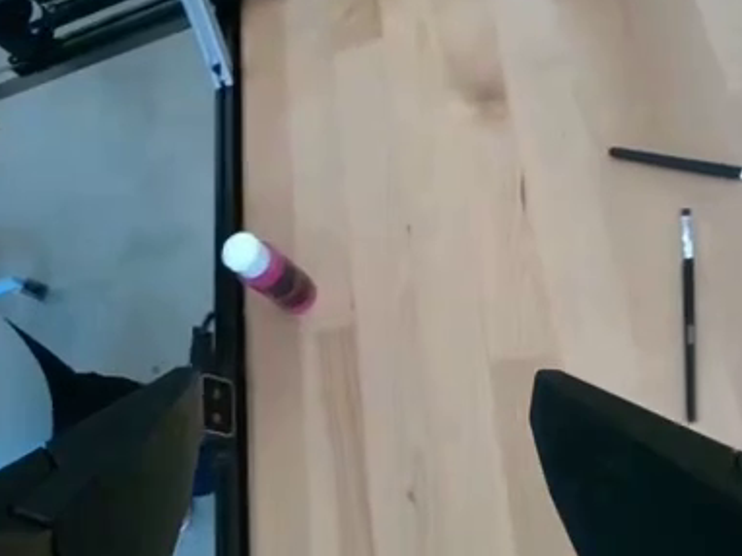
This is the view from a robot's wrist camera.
### how far sideways is the pink bottle located at 267,271 from the tool tip
left: 44 millimeters

